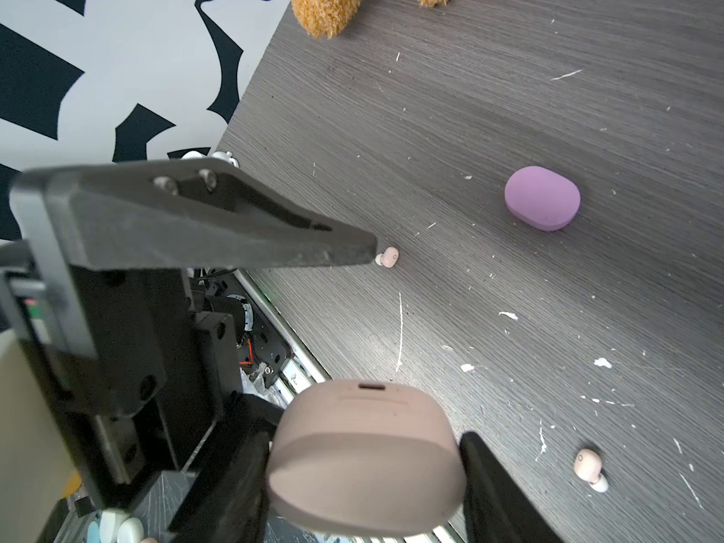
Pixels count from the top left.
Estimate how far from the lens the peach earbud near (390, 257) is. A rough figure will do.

It's roughly 33 centimeters from the lens.

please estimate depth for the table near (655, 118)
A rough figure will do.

Around 24 centimeters.

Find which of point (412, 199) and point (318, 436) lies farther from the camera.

Point (412, 199) sits farther back.

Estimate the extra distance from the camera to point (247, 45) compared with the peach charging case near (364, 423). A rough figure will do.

About 46 centimeters.

